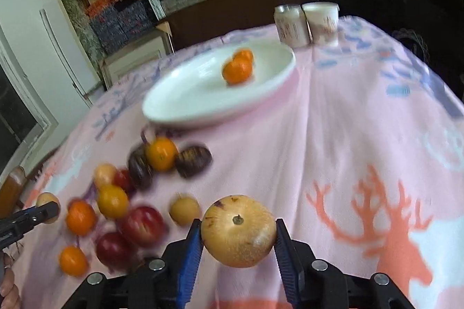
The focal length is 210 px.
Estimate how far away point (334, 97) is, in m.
0.233
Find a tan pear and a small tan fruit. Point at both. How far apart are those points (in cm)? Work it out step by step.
Tan pear: at (238, 230), depth ≈ 10.2 cm
Small tan fruit: at (184, 209), depth ≈ 17.1 cm
Offset across the image ≈ 4.6 cm
Depth offset = 17.1 - 10.2 = 6.9 cm
Distance = √(offset across the image² + depth offset²) = √(4.6² + 6.9²) = 8.3 cm
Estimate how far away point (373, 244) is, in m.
0.123
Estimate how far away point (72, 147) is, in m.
0.397
